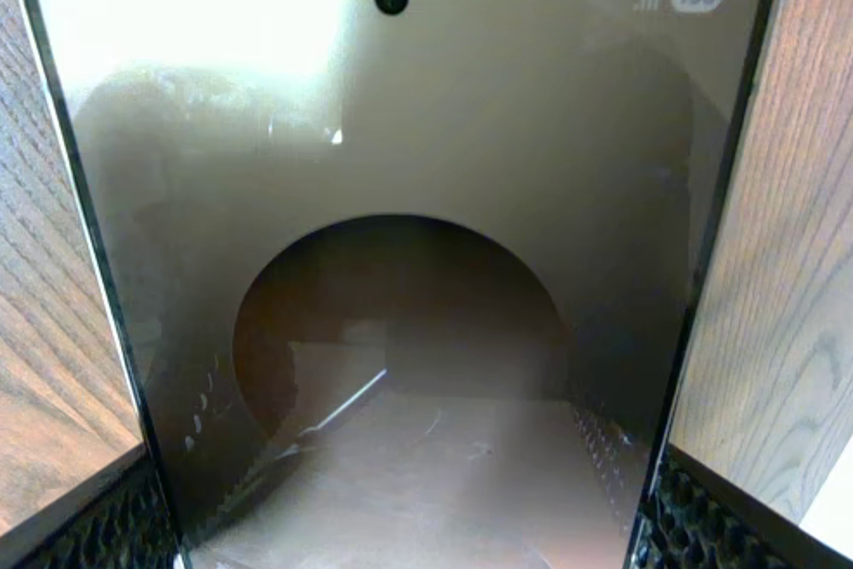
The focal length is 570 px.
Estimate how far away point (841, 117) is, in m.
0.27
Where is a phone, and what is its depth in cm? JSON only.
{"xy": [401, 151], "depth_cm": 6.6}
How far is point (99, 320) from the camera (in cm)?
20.6
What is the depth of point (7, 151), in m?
0.16
